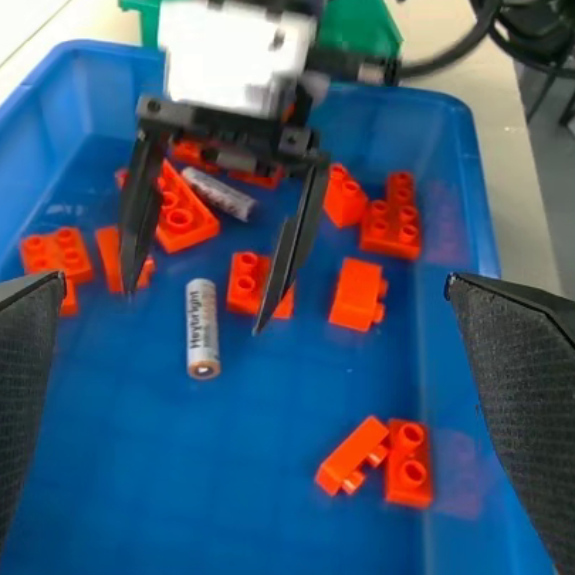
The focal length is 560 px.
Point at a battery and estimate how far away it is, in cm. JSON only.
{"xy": [203, 367], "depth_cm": 23.6}
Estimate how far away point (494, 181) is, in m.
0.33
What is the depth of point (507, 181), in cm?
33.3
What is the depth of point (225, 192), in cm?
30.5
